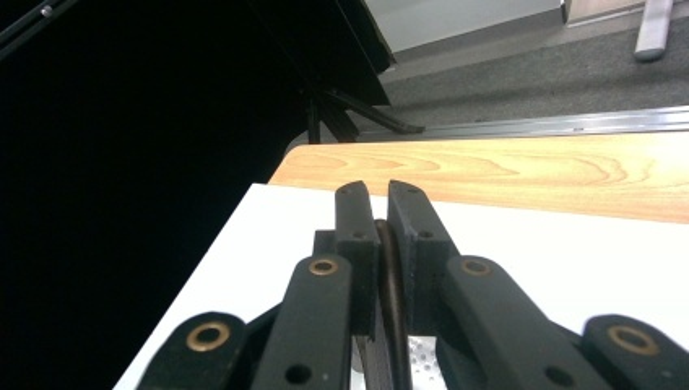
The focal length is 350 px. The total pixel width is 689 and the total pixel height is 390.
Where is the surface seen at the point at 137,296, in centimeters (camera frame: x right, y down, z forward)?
(-63.4, 31.4, 107.8)

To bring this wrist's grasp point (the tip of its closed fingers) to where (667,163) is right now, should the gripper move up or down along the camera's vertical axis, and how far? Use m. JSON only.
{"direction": "up", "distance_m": 0.031}

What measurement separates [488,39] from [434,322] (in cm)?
175.4

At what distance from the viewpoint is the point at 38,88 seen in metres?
0.855

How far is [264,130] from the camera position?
4.532 ft

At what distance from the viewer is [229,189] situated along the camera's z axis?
1.294m

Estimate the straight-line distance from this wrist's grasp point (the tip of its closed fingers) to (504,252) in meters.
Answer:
0.206

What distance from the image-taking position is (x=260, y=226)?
47.3 cm

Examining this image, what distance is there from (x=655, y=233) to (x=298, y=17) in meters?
1.219

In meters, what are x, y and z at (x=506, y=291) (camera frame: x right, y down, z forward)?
(0.029, 0.018, 0.064)

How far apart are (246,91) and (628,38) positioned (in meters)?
1.321

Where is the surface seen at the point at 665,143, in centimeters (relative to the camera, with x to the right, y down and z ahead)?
(25.9, -4.1, 28.3)

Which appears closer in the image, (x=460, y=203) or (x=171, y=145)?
(x=460, y=203)

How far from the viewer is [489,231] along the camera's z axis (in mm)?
294

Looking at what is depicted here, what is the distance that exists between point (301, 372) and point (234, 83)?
4.368ft

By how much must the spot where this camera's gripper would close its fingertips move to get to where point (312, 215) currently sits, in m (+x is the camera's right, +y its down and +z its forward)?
(-0.047, 0.019, 0.320)

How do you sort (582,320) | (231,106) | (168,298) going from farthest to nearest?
(231,106)
(168,298)
(582,320)

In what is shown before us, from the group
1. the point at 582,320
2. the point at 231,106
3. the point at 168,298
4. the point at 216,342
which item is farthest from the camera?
the point at 231,106

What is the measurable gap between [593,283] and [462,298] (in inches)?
8.93

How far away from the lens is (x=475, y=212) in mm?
313

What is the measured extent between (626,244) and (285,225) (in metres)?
0.340

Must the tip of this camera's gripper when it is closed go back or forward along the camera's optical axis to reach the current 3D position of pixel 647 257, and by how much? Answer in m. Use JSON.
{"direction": "forward", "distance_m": 0.114}

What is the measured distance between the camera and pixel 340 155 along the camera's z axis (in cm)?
51.3

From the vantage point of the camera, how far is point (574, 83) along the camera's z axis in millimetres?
1176

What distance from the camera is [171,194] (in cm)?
113.2

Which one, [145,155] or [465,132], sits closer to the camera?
[145,155]

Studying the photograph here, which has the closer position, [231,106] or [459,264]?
[459,264]
